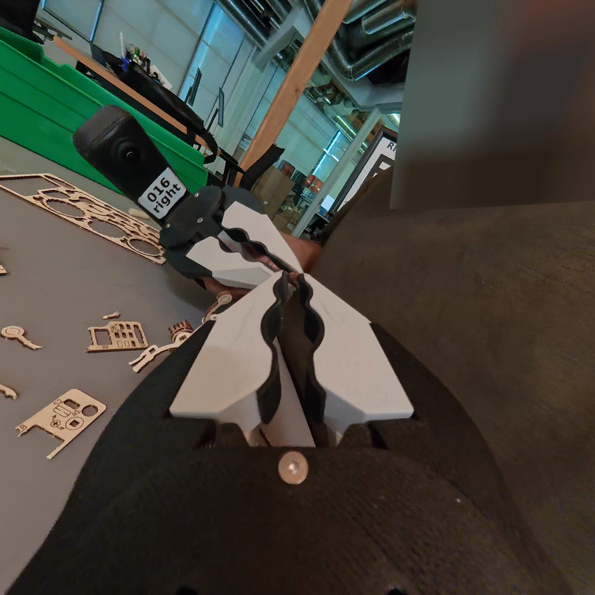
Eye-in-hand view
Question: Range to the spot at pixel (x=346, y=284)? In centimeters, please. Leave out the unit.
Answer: 29.0

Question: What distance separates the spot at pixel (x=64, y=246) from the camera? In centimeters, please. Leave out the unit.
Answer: 23.0

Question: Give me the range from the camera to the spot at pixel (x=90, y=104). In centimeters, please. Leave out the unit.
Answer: 31.7

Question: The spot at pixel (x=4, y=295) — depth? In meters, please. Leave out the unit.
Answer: 0.163

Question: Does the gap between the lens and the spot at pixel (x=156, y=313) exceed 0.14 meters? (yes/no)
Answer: yes

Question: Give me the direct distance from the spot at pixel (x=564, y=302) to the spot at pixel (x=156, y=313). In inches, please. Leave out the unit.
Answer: 12.2

